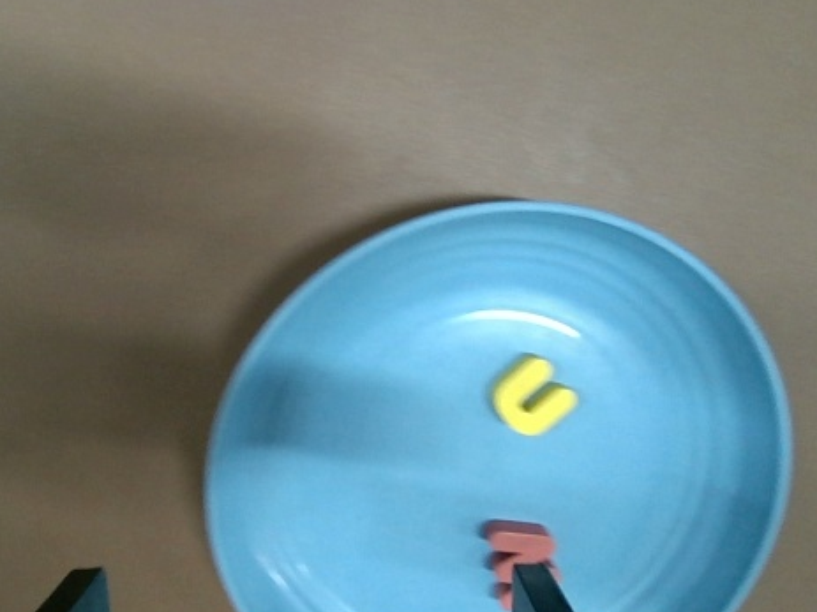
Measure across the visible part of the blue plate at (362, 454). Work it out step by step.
Physical span ≈ 19.3 cm
Edges: (220, 569), (770, 356)
Span in the image = sqrt((770 - 220)^2 + (569 - 356)^2) = 590 px
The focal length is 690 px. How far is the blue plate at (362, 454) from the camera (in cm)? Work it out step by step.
Depth = focal length * physical span / span in the image = 690 * 19.3 / 590 = 22.6 cm
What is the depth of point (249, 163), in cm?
22.2
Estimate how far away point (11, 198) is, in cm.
22.0
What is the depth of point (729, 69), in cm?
22.3
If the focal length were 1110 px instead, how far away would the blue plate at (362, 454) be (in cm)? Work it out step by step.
Depth = focal length * physical span / span in the image = 1110 * 19.3 / 590 = 36.3 cm
